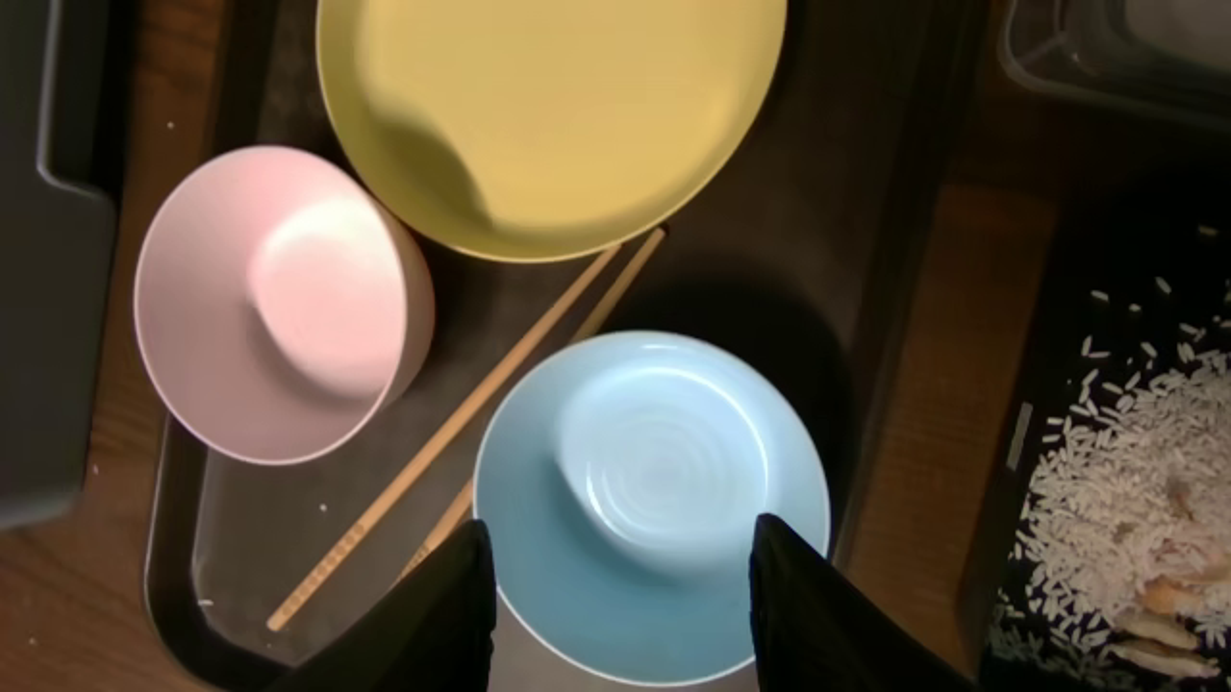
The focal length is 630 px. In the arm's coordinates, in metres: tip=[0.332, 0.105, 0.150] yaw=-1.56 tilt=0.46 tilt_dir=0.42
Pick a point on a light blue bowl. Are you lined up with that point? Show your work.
Light blue bowl: pixel (647, 443)
Where the gripper would land: (688, 428)
Offset right in the picture ≈ -0.016 m
Offset up in the picture ≈ -0.007 m
Picture right, in the arm's axes = (cos(yaw), sin(yaw)) = (cos(-1.56), sin(-1.56)) = (0.011, -1.000)
Picture up, in the arm's axes = (-sin(yaw), cos(yaw)) = (1.000, 0.011)
Move = offset right * picture right + offset up * picture up = -0.016 * (0.011, -1.000) + (-0.007) * (1.000, 0.011) = (-0.007, 0.016) m
New position = tip + move = (0.332, 0.105) + (-0.007, 0.016) = (0.325, 0.121) m
Distance to move = sqrt((-0.007)^2 + 0.016^2) = 0.017 m
Lined up (within 0.02 m)? 0.017 < 0.02, so yes
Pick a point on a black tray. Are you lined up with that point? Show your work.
Black tray: pixel (776, 277)
Where the gripper would land: (688, 428)
Offset right in the picture ≈ 0.034 m
Offset up in the picture ≈ 0.059 m
Picture right, in the arm's axes = (cos(yaw), sin(yaw)) = (cos(-1.56), sin(-1.56)) = (0.011, -1.000)
Picture up, in the arm's axes = (-sin(yaw), cos(yaw)) = (1.000, 0.011)
Move = offset right * picture right + offset up * picture up = 0.034 * (0.011, -1.000) + 0.059 * (1.000, 0.011) = (0.059, -0.033) m
New position = tip + move = (0.332, 0.105) + (0.059, -0.033) = (0.391, 0.072) m
Distance to move = sqrt(0.059^2 + (-0.033)^2) = 0.068 m
Lined up (within 0.02 m)? 0.068 >= 0.02, so no
